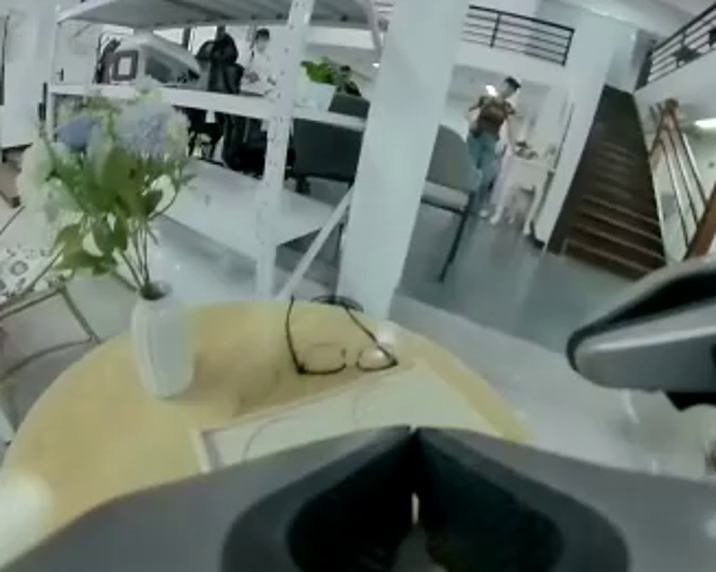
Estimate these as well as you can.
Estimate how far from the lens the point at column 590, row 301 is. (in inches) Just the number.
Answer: 77.0
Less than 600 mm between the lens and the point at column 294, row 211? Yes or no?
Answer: no
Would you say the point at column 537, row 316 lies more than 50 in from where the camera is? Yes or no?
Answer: yes
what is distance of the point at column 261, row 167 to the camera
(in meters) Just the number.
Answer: 2.146
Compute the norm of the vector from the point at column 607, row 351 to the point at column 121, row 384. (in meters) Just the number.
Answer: 0.468
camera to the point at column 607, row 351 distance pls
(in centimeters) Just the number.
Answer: 11.2
